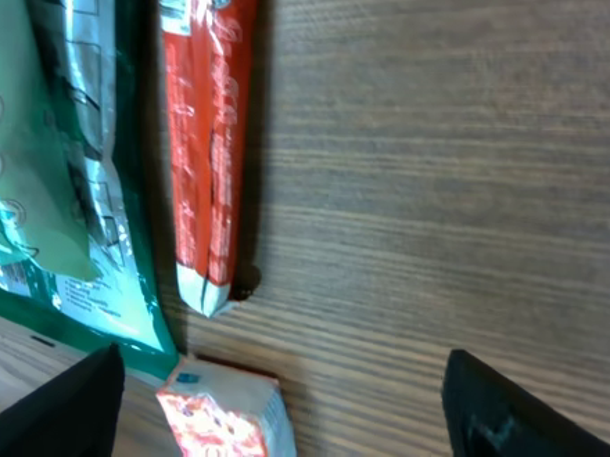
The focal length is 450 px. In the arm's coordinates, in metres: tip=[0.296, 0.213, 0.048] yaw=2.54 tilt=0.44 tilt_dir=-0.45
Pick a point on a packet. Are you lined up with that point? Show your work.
Packet: pixel (221, 400)
Where the gripper would land: (365, 235)
Error right in the image: about -0.047 m
Error up in the image: about -0.082 m
Image right, in the arm's axes = (cos(yaw), sin(yaw)) = (cos(2.54), sin(2.54)) = (-0.824, 0.566)
Image up, in the arm's axes = (-sin(yaw), cos(yaw)) = (-0.566, -0.824)
Move = error right * image right + error up * image up = -0.047 * (-0.824, 0.566) + (-0.082) * (-0.566, -0.824) = (0.085, 0.041) m
Target = tip + move = (0.296, 0.213) + (0.085, 0.041) = (0.381, 0.254) m
Length of the move = sqrt(0.085^2 + 0.041^2) = 0.094 m
Lined up (within 0.02 m)? 0.094 >= 0.02, so no
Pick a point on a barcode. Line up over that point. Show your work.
Barcode: pixel (178, 27)
Where the gripper would land: (365, 235)
Error right in the image: about -0.056 m
Error up in the image: about 0.061 m
Image right, in the arm's axes = (cos(yaw), sin(yaw)) = (cos(2.54), sin(2.54)) = (-0.824, 0.566)
Image up, in the arm's axes = (-sin(yaw), cos(yaw)) = (-0.566, -0.824)
Move = error right * image right + error up * image up = -0.056 * (-0.824, 0.566) + 0.061 * (-0.566, -0.824) = (0.012, -0.082) m
Target = tip + move = (0.296, 0.213) + (0.012, -0.082) = (0.308, 0.131) m
Length of the move = sqrt(0.012^2 + (-0.082)^2) = 0.083 m
Lined up before moving (within 0.02 m)? 0.083 >= 0.02, so no
